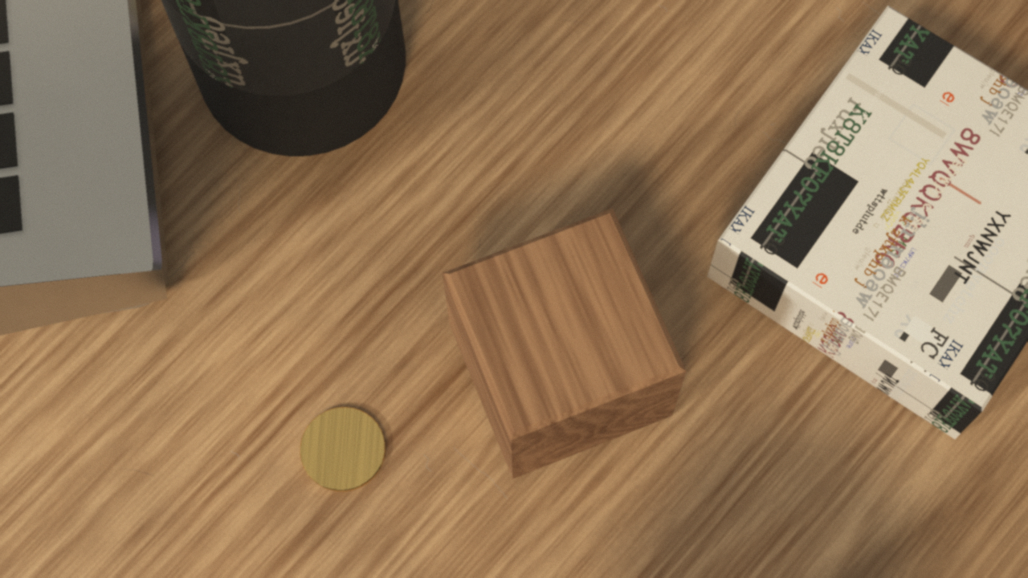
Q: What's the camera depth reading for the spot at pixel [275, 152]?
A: 47.8 cm
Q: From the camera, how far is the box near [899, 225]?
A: 43.9 cm
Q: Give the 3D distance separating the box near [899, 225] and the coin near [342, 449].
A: 15.6 cm
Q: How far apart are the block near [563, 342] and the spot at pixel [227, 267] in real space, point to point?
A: 10.8 cm
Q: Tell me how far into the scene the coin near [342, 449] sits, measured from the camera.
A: 45.0 cm
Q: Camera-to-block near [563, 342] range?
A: 41.3 cm
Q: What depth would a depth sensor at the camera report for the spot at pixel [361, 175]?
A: 47.7 cm
